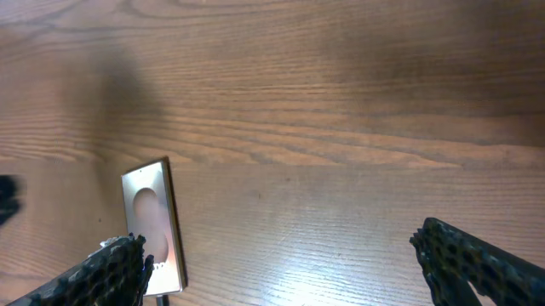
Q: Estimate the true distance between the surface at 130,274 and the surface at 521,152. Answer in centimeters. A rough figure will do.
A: 31
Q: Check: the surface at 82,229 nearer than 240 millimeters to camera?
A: No
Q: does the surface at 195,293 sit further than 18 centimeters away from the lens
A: Yes
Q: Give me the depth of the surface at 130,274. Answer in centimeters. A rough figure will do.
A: 9
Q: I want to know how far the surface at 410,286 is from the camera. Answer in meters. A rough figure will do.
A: 0.25
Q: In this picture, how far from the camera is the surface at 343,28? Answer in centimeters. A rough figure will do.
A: 31
